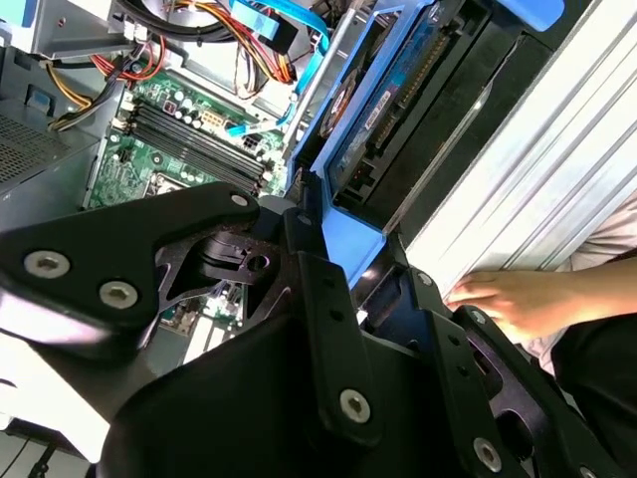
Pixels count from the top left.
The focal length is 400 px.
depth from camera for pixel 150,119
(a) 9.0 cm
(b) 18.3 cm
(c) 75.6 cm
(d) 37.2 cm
(d)
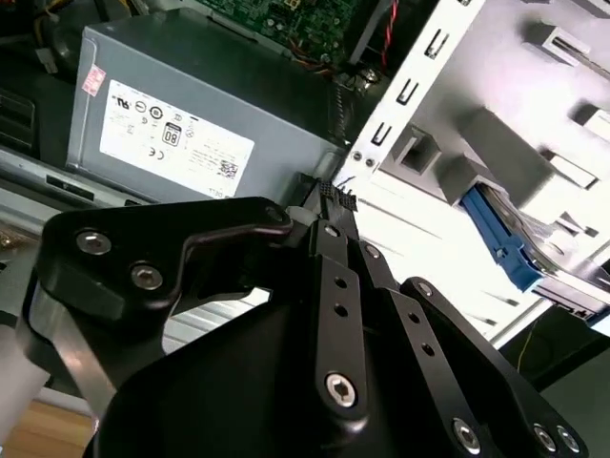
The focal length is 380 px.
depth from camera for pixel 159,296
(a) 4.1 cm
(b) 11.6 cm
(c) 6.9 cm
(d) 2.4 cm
(c)
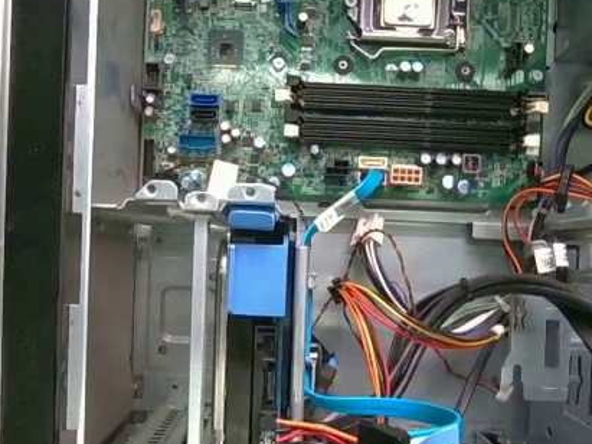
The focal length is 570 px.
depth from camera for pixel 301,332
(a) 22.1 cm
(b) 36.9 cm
(a)
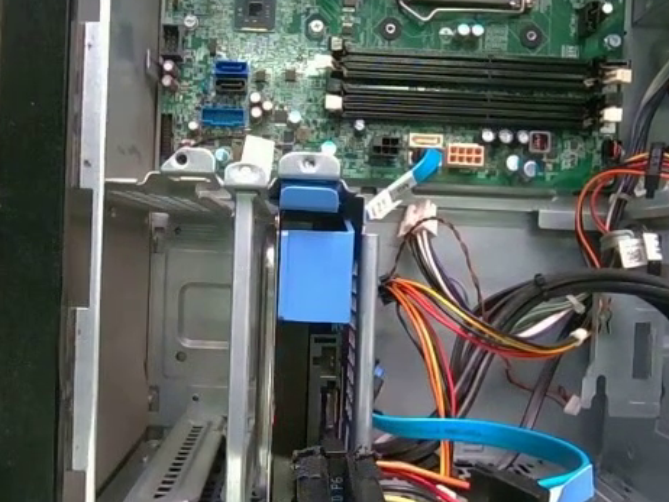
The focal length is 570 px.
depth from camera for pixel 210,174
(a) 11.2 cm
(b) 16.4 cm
(b)
